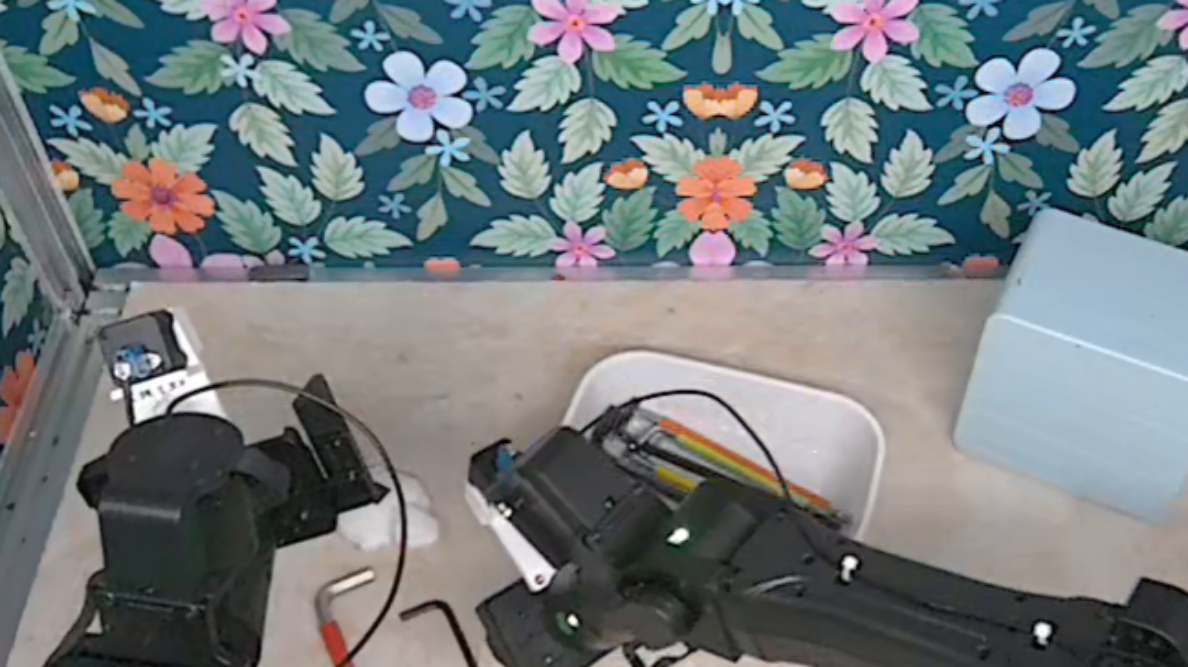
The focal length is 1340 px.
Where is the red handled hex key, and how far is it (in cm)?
(330, 633), 99.4 cm
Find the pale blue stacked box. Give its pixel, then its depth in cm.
(1111, 365), 94.9 cm
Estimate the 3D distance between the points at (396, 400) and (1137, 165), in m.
0.677
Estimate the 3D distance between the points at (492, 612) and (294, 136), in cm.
53.7
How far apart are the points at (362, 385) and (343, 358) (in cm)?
4.0
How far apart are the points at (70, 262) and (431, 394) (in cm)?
38.1
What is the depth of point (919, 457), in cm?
108.1
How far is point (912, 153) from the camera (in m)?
1.168
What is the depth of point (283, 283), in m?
1.246
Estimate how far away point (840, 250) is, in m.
1.245
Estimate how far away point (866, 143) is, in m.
1.157
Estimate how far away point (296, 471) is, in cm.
69.1
